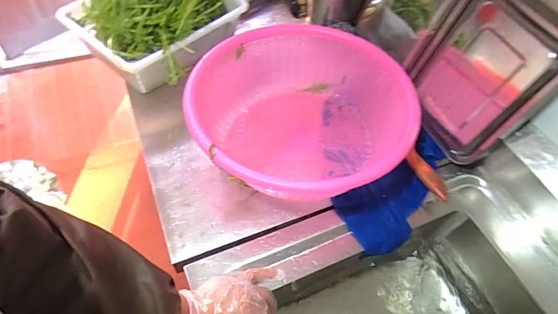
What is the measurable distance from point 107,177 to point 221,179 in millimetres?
1142

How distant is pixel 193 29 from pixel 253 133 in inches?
9.72

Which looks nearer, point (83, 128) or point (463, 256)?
point (463, 256)

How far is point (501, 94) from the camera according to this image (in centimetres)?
57.4

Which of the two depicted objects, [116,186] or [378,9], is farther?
[116,186]

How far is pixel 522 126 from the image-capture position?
23.66 inches

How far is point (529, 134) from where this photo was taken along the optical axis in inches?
23.90

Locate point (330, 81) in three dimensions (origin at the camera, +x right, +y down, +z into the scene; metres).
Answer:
(0.105, -0.154, 0.743)

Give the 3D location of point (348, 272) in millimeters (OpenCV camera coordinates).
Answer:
(129, 213, 673)

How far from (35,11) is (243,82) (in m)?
1.877

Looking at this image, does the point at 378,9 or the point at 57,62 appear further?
the point at 57,62

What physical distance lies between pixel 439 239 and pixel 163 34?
69.1cm

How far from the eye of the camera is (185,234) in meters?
0.574

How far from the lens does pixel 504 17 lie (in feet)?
1.841

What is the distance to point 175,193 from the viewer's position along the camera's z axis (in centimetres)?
61.0

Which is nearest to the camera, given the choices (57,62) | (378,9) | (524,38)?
(524,38)

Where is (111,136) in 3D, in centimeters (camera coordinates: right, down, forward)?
(-76.1, -9.5, 168.2)

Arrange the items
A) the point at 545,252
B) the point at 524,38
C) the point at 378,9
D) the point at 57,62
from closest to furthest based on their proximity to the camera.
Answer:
the point at 524,38 < the point at 545,252 < the point at 378,9 < the point at 57,62

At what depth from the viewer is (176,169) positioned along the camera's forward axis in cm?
64.3

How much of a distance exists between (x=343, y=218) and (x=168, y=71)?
0.417 metres

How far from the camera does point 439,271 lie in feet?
2.275

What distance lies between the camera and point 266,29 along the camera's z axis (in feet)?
2.314

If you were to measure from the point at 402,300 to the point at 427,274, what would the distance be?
8.9 cm
